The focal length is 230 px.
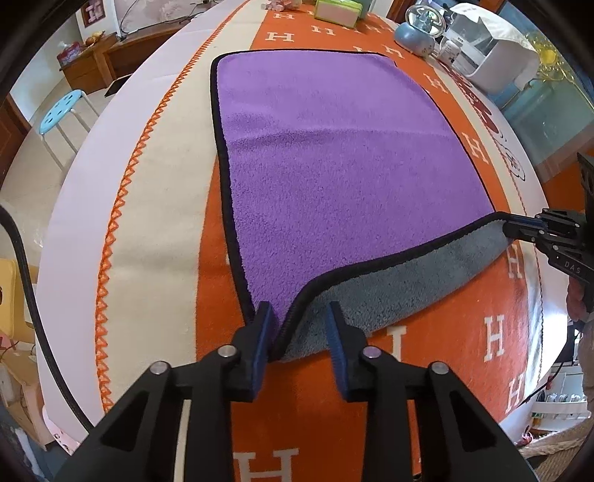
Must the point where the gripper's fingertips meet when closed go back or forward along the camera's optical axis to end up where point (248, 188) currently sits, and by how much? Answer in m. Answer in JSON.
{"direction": "forward", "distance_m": 0.020}

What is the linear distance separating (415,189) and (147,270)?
0.724 ft

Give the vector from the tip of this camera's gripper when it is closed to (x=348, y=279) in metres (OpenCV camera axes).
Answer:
(0.031, -0.018, 0.003)

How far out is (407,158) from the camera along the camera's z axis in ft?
0.613

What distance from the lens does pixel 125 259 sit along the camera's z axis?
0.416 feet

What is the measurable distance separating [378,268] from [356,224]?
0.035m

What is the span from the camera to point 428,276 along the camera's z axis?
0.147 metres

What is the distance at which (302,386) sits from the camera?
123 millimetres

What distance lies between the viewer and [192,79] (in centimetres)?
18.7

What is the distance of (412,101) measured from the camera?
8.85 inches

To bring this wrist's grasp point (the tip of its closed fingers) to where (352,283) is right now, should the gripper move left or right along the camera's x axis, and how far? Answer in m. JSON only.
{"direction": "right", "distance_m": 0.035}

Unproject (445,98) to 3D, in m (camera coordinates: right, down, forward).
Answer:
(0.267, -0.274, 0.272)

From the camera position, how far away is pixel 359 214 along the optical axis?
15.8cm

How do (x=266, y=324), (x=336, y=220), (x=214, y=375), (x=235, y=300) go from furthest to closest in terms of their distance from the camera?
(x=336, y=220)
(x=235, y=300)
(x=266, y=324)
(x=214, y=375)

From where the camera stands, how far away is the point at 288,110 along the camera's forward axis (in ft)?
0.587

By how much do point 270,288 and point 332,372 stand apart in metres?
0.067

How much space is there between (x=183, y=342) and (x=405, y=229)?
176 millimetres

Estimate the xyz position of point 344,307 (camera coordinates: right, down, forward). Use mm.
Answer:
(29, 33, 130)

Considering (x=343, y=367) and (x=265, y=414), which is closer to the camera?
(x=343, y=367)

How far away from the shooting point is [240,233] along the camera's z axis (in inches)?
5.52

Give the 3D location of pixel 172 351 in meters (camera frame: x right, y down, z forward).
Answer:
(-0.076, 0.062, 0.117)

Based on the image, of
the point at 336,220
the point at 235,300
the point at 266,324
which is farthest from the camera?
the point at 336,220

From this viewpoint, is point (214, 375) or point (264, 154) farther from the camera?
point (264, 154)

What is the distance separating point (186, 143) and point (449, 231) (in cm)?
23.9

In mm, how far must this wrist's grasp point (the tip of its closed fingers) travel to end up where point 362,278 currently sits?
46

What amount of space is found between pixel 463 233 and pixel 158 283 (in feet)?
0.786
